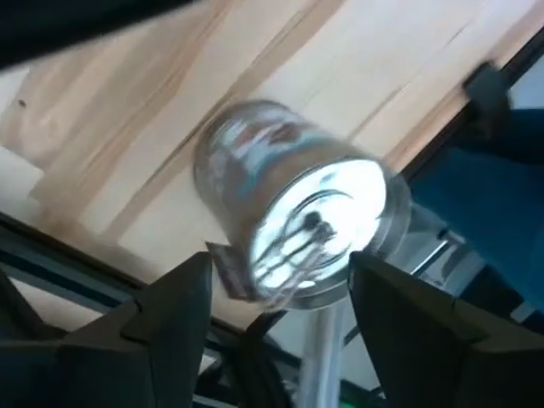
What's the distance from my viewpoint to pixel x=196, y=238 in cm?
Estimated at 26.2 cm.
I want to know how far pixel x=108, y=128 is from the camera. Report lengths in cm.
20.2 cm, roughly.
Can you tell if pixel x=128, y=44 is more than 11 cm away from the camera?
yep
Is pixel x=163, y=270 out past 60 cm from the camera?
nope
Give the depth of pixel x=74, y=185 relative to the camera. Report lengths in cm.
Approximately 20.7 cm.
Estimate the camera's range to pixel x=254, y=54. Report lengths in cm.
21.8 cm, roughly.
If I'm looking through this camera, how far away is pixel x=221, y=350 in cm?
The depth is 27.7 cm.
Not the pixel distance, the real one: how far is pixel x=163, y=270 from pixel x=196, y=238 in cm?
About 3.4 cm apart.
